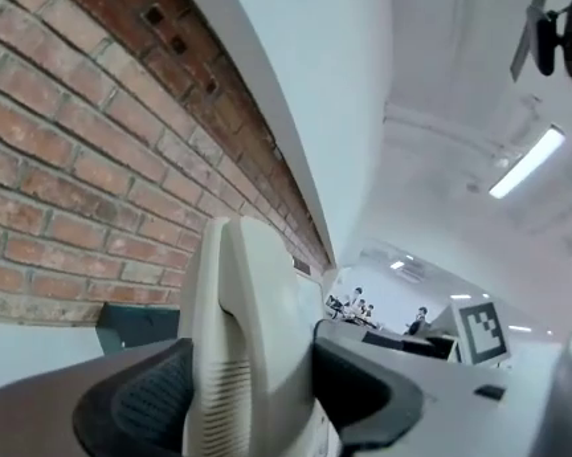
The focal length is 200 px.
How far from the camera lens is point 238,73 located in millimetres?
441

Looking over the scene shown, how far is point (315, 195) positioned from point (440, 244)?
3.21m

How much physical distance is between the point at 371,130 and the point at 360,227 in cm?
205.5

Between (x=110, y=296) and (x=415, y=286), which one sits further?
(x=415, y=286)

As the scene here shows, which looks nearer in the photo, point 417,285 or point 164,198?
point 164,198

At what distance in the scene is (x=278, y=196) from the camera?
875mm

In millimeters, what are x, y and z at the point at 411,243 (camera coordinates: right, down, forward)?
(2060, 217, 3103)

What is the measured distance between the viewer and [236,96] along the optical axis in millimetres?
467

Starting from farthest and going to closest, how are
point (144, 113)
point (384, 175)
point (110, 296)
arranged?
1. point (384, 175)
2. point (110, 296)
3. point (144, 113)

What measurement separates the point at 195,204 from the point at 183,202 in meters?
0.04

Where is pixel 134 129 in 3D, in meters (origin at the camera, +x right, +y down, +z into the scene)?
(-0.272, -0.191, 0.287)

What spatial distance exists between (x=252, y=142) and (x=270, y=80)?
0.23 m

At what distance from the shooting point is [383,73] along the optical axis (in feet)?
4.28

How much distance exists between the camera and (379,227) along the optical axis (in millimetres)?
3298

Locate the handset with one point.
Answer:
(236, 366)

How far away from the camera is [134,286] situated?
39.1 centimetres

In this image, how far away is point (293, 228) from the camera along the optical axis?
3.840 feet

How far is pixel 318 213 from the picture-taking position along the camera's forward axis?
1135 millimetres
